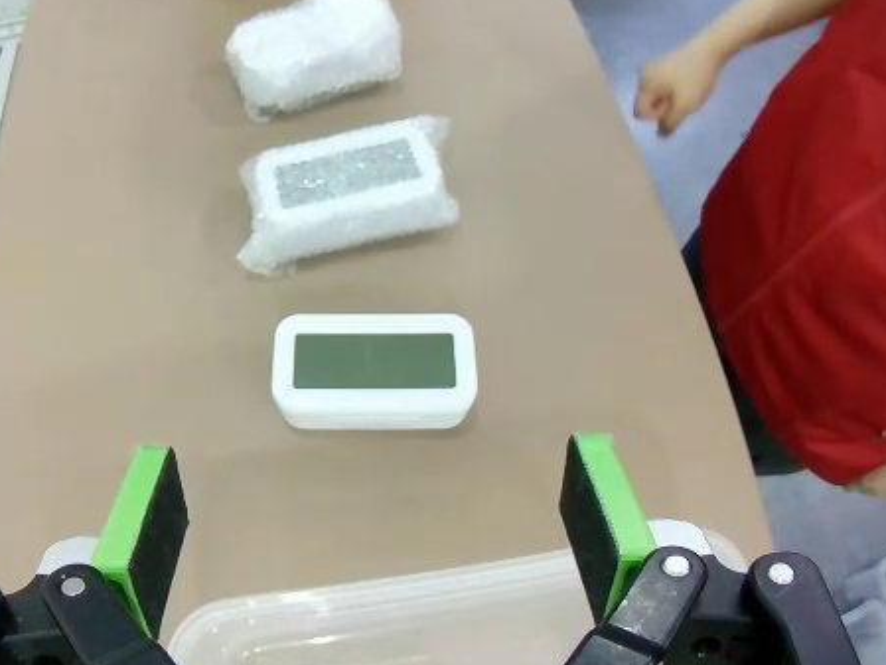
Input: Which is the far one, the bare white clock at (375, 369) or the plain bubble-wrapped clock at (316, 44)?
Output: The plain bubble-wrapped clock
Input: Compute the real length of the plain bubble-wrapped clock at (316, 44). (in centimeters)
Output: 15.2 centimeters
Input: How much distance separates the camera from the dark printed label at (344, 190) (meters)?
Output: 0.535 meters
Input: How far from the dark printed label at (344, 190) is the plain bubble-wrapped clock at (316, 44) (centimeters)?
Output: 15.5 centimeters
